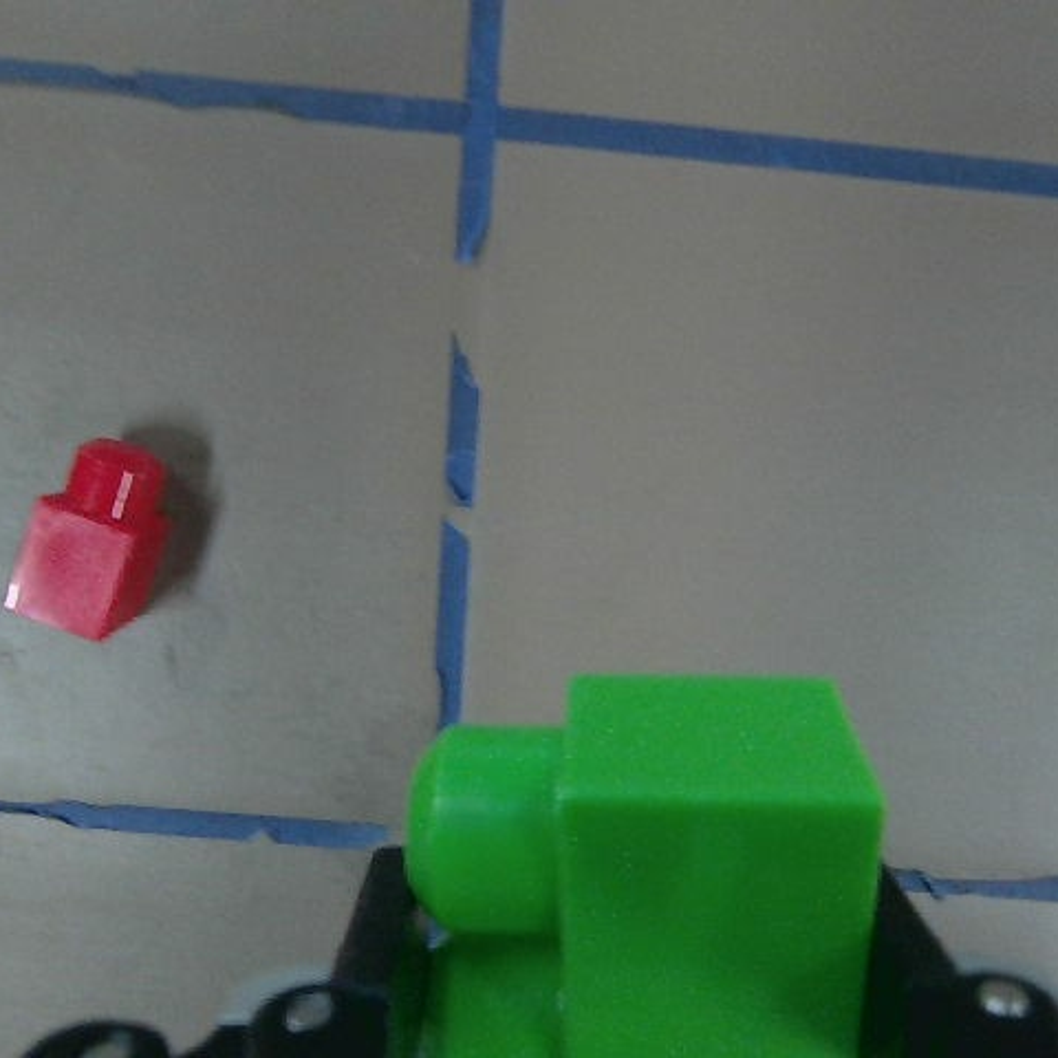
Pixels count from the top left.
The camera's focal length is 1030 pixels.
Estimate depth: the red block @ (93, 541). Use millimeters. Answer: 306
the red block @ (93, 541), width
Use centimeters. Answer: 4.0
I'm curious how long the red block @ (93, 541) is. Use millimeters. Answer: 59
